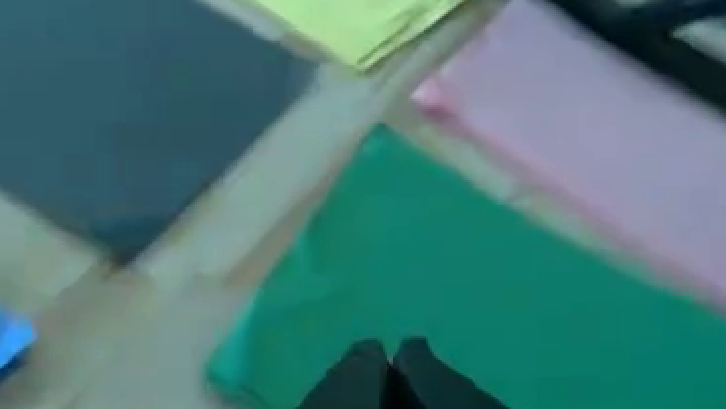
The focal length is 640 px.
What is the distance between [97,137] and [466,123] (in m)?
0.281

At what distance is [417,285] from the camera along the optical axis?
15.47 inches

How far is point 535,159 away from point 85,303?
360 millimetres

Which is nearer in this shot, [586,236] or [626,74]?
[586,236]

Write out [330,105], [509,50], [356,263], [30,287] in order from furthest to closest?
[509,50], [330,105], [356,263], [30,287]

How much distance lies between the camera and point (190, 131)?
42.1 centimetres

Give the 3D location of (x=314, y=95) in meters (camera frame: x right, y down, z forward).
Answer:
(-0.037, -0.080, 0.487)

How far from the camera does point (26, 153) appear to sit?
1.196ft

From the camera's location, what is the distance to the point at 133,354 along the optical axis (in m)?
0.302

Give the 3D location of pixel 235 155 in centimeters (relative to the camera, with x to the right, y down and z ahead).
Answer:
(-8.4, -3.2, 42.0)

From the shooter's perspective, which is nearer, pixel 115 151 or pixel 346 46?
pixel 115 151

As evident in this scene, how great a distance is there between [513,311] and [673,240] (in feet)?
0.627

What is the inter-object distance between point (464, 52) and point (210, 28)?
0.228 m

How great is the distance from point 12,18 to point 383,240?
296 millimetres

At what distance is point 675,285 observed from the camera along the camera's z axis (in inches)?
19.04

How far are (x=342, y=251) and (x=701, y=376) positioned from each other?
25.6 centimetres

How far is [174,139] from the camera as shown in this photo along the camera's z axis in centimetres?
41.2

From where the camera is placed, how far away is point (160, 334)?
0.315m

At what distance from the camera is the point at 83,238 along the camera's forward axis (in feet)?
1.110

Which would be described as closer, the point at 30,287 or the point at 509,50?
the point at 30,287

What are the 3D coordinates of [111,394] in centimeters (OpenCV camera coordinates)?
(-11.8, 8.9, 28.6)

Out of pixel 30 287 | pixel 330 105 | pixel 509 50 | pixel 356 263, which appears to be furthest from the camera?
pixel 509 50

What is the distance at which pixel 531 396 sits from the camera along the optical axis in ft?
1.206
